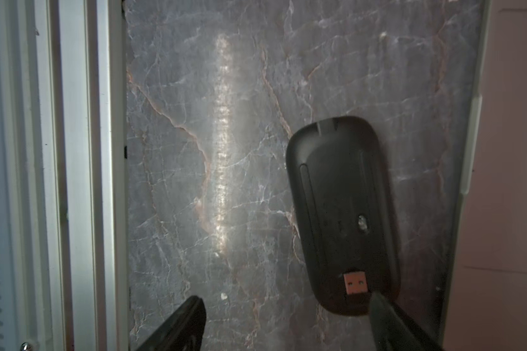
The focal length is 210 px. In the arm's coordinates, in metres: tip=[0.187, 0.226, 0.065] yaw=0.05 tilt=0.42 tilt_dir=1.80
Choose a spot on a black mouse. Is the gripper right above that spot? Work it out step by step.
Black mouse: pixel (339, 205)
Where the gripper would land: (292, 258)
Error right in the picture: about 0.028 m
Error up in the picture: about 0.039 m
Picture right, in the arm's axes = (cos(yaw), sin(yaw)) = (cos(0.05), sin(0.05)) = (0.999, 0.050)
Picture up, in the arm's axes = (-sin(yaw), cos(yaw)) = (-0.050, 0.999)
Move = error right * picture right + error up * picture up = 0.028 * (0.999, 0.050) + 0.039 * (-0.050, 0.999) = (0.026, 0.040) m
New position = tip + move = (0.187, 0.226) + (0.026, 0.040) = (0.213, 0.266) m
Distance to move = sqrt(0.026^2 + 0.040^2) = 0.048 m
Lined up (within 0.02 m)? 0.048 >= 0.02, so no
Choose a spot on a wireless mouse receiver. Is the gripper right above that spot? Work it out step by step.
Wireless mouse receiver: pixel (355, 282)
Where the gripper would land: (292, 258)
Error right in the picture: about 0.039 m
Error up in the picture: about -0.005 m
Picture right, in the arm's axes = (cos(yaw), sin(yaw)) = (cos(0.05), sin(0.05)) = (0.999, 0.050)
Picture up, in the arm's axes = (-sin(yaw), cos(yaw)) = (-0.050, 0.999)
Move = error right * picture right + error up * picture up = 0.039 * (0.999, 0.050) + (-0.005) * (-0.050, 0.999) = (0.039, -0.003) m
New position = tip + move = (0.187, 0.226) + (0.039, -0.003) = (0.226, 0.223) m
Distance to move = sqrt(0.039^2 + (-0.003)^2) = 0.039 m
Lined up (within 0.02 m)? 0.039 >= 0.02, so no
